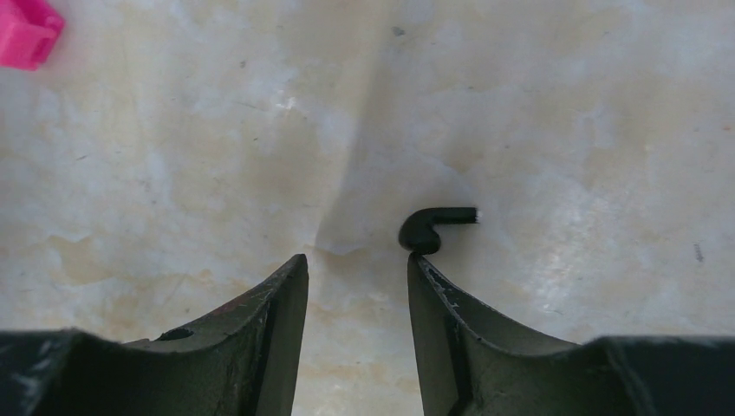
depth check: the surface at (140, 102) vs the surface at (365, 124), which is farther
the surface at (140, 102)

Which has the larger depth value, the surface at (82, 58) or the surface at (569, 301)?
the surface at (82, 58)

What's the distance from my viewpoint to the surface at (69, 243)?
199 millimetres

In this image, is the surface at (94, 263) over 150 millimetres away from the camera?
yep

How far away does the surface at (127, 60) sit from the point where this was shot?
163 millimetres

